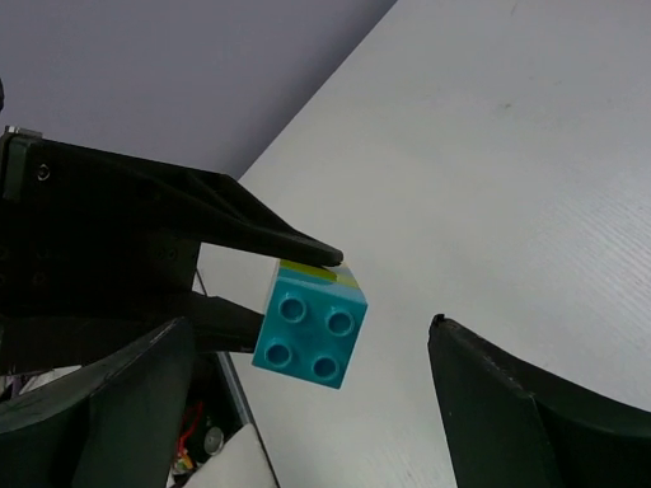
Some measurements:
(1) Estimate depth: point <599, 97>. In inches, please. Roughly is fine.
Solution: ~18 inches.
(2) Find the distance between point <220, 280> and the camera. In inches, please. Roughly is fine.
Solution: ~27 inches.
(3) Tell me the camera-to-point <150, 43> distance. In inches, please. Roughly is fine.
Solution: ~25 inches.
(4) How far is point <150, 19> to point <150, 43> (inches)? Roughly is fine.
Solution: ~1 inch.
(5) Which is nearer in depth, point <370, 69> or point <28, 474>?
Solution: Point <28, 474>.
